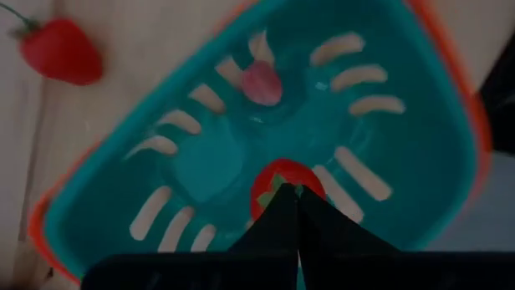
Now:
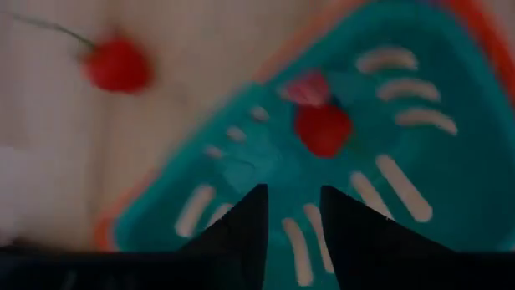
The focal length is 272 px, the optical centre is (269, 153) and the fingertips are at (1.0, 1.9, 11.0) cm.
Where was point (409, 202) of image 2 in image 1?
[369, 188]
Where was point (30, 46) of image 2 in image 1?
out of view
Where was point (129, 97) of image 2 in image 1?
[75, 88]
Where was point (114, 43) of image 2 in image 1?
[54, 20]
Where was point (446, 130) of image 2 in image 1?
[393, 111]
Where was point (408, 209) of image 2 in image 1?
[369, 193]
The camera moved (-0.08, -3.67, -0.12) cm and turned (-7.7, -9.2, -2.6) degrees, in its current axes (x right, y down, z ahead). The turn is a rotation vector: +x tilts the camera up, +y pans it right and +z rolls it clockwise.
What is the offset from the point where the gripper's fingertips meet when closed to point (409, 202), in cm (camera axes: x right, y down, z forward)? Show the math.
Same point in image 1: (369, 188)
Lens distortion: small
With the camera's turn undone = (369, 188) rotated by (7.7, 9.2, 2.6) degrees = (420, 158)
Shift in y = 158 − 202 = -44 px
Pixels from centre = 158 − 153 = 5 px
Depth = (focal length × move down − pixels from centre × move ahead) ÷ shift = (272 × (-3.67) − 5 × (-0.12)) ÷ (-44) = (-998.24 − (-0.6)) ÷ (-44) = -997.64 ÷ (-44) = 22.7 cm
Right of the camera ≈ 11.8 cm
Down from the camera ≈ 4.2 cm
Offset = (right, down, depth) − fingertips = (11.8, 4.2, 22.7) − (1.0, 1.9, 11.0) = (10.8, 2.3, 11.7) cm
If I closed now, would that point be between the fingertips? no
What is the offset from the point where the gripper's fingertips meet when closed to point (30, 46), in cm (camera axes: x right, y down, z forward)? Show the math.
Same point in image 1: out of view, so can't triangulate
Estimated depth ≈ 19.9 cm
Right of the camera ≈ -17.7 cm
Down from the camera ≈ -7.9 cm
Offset = (right, down, depth) − fingertips = (-17.7, -7.9, 19.9) − (1.0, 1.9, 11.0) = (-18.7, -9.8, 8.9) cm
If I closed now, would that point be between the fingertips? no
